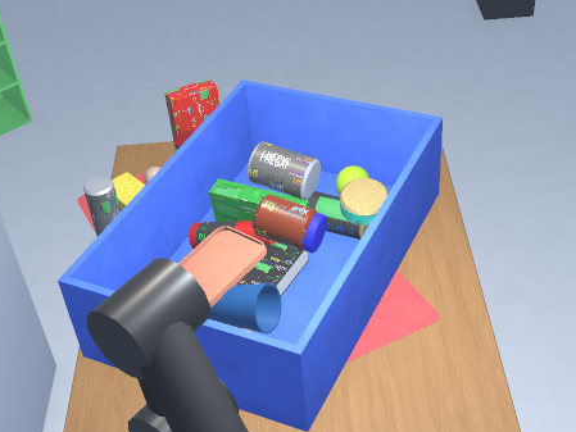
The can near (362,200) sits 154cm from the camera.
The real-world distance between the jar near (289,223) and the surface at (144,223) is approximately 25cm.
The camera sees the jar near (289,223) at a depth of 144cm.
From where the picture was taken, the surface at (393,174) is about 171cm away.
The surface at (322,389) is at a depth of 131cm.
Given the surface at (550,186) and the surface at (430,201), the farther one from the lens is the surface at (550,186).
